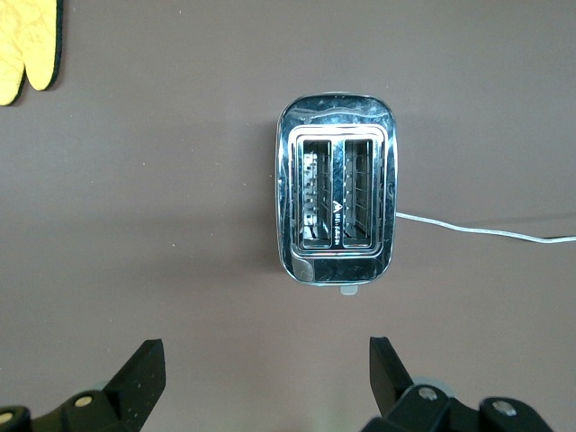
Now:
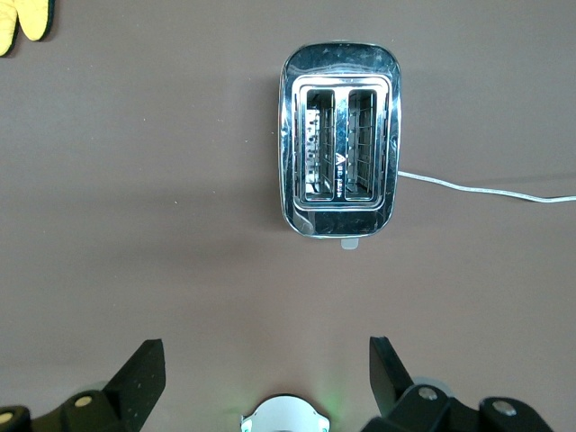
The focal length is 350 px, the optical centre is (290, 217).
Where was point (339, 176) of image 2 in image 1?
[337, 224]
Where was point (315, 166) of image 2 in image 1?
[313, 209]
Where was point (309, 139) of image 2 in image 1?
[306, 184]
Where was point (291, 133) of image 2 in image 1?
[288, 182]
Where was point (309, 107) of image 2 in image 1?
[306, 153]
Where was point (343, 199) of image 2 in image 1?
[341, 246]
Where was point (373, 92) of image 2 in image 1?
[369, 140]
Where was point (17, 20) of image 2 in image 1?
[24, 71]
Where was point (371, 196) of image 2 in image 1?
[369, 243]
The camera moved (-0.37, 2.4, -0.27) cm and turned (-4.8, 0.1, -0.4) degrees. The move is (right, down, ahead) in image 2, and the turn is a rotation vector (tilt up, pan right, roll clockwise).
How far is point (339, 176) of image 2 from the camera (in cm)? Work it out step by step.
Same point in image 1: (337, 224)
Lens distortion: small
With the camera's turn undone = (337, 224) rotated by (4.8, -0.1, 0.4) degrees = (337, 195)
Shift in y = 195 - 176 = 19 px
Pixels from centre = 195 - 217 = -22 px
Depth = (focal length × move down - pixels from centre × move ahead) / shift = (350 × 2.4 - (-22) × (-0.27)) / 19 = (840 - 5.94) / 19 = 834.06 / 19 = 43.9 cm
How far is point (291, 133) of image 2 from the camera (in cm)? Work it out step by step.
Same point in image 1: (288, 182)
Lens distortion: small
With the camera's turn undone = (288, 182) rotated by (4.8, -0.1, 0.4) degrees = (288, 152)
Shift in y = 152 - 133 = 19 px
Pixels from centre = 152 - 217 = -65 px
Depth = (focal length × move down - pixels from centre × move ahead) / shift = (350 × 2.4 - (-65) × (-0.27)) / 19 = (840 - 17.55) / 19 = 822.45 / 19 = 43.3 cm
